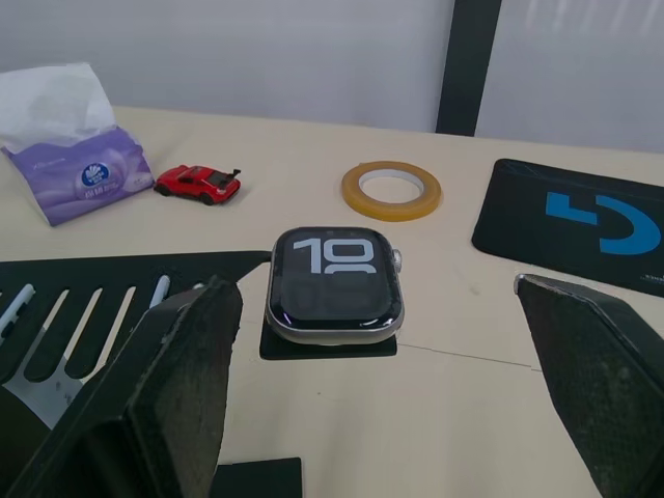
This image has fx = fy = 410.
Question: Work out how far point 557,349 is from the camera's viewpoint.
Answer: 3.4 in

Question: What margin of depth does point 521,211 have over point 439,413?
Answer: 7.0 in

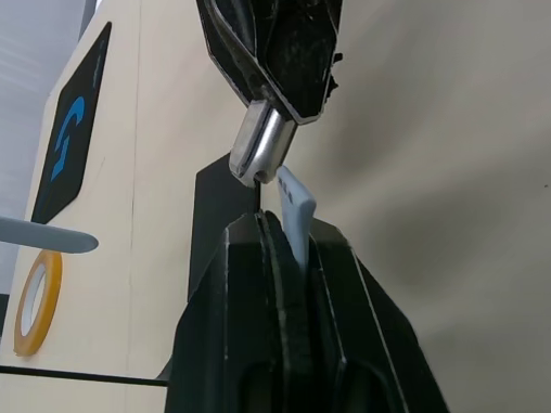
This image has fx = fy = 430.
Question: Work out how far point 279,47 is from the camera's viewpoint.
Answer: 3.1 in

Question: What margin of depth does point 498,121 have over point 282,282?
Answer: 2.2 in

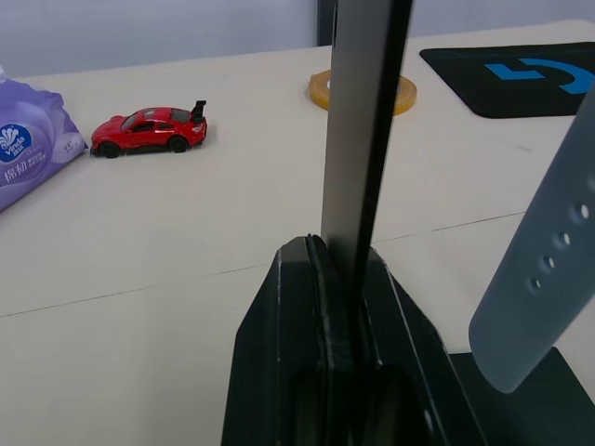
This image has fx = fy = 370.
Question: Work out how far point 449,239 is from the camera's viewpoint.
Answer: 8.9 in

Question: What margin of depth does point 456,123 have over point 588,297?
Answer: 10.3 in

